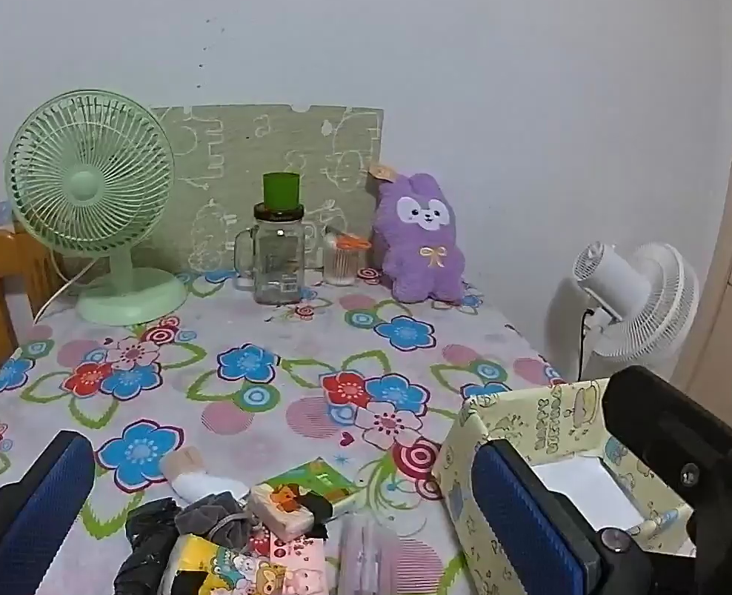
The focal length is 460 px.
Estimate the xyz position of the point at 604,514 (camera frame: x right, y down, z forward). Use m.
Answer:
(0.226, 0.190, 0.340)

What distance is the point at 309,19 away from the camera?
629mm

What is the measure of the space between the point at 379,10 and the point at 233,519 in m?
0.74

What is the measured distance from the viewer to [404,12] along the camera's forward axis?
2.169 ft

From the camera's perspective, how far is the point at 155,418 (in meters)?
0.41

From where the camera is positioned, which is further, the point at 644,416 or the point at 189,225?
the point at 189,225

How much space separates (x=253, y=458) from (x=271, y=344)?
19.9cm

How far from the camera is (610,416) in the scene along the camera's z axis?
0.10 metres

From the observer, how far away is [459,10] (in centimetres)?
67.9

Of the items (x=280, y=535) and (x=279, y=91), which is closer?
(x=280, y=535)

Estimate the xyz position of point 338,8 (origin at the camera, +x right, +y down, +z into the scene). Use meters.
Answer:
(-0.023, -0.466, 0.633)

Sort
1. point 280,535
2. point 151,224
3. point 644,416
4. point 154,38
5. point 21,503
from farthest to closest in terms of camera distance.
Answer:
point 154,38 > point 151,224 > point 280,535 > point 644,416 > point 21,503

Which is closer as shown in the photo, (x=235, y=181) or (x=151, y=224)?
(x=151, y=224)

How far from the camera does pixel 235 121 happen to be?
672 millimetres

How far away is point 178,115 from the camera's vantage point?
639mm

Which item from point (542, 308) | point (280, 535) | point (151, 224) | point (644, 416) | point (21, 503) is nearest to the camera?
point (21, 503)

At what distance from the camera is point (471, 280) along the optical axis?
0.91 meters

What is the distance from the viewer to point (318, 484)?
1.105ft

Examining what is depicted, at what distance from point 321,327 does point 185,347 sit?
0.602ft

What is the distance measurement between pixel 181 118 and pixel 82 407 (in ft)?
1.55

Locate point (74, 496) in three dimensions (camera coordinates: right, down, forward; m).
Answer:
(-0.068, 0.049, 0.086)

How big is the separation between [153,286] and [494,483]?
25.39 inches

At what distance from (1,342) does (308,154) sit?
681 mm
